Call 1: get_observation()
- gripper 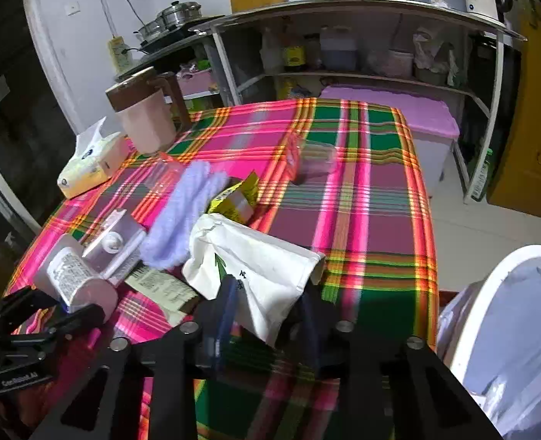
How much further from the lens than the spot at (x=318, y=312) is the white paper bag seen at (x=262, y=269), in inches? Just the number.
1.2
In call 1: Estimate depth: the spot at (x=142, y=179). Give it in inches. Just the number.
11.6
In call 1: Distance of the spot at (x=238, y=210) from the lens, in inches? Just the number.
6.8
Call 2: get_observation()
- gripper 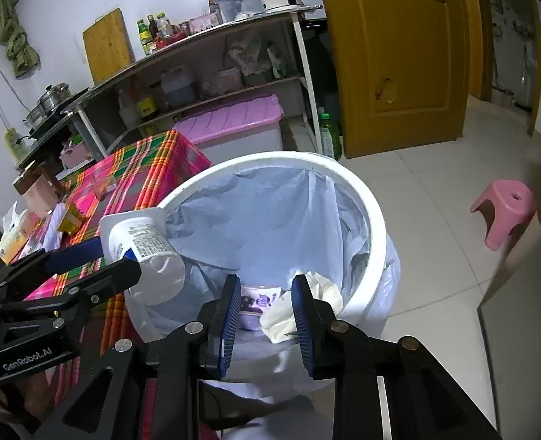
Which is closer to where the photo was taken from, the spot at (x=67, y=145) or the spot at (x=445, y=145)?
spot at (x=67, y=145)
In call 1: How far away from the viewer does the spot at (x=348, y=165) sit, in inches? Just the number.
8.6
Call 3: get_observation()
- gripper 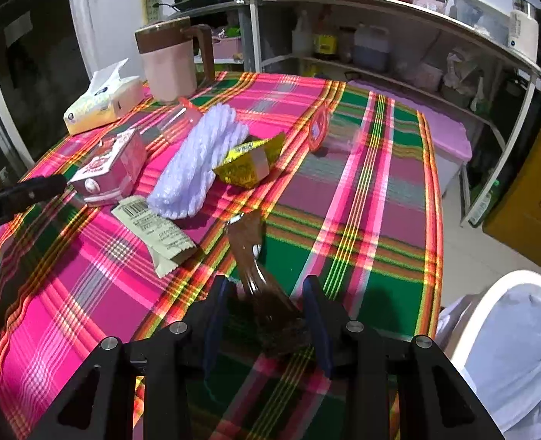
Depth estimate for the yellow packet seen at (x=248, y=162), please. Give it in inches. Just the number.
6.0
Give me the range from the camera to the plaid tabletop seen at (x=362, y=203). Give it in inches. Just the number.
6.5
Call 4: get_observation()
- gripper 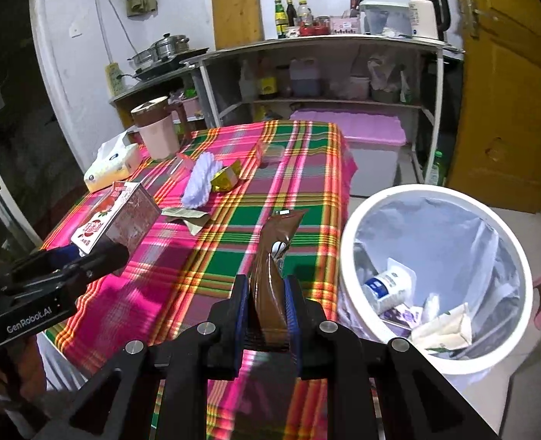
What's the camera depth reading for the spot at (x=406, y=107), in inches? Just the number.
39.4
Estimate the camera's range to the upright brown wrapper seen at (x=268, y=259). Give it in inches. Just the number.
4.8
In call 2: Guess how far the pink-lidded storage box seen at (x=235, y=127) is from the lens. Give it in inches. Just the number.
33.6
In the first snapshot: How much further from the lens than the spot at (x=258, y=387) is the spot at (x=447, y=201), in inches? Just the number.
25.9
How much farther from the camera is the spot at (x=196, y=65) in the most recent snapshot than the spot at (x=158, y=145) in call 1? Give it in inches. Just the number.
21.0
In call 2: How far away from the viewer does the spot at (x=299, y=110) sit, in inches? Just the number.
51.0
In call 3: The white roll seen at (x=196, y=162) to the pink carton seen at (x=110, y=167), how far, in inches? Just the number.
3.1
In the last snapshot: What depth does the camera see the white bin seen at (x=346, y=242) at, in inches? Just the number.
8.9
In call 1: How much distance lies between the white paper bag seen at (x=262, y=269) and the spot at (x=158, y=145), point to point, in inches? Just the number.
12.3
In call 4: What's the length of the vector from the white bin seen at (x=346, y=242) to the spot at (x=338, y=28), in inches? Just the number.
46.0
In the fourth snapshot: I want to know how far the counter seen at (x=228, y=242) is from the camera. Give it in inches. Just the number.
10.4
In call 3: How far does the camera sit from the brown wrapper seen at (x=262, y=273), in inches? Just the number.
4.7
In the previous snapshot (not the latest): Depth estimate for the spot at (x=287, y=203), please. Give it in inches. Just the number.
6.6
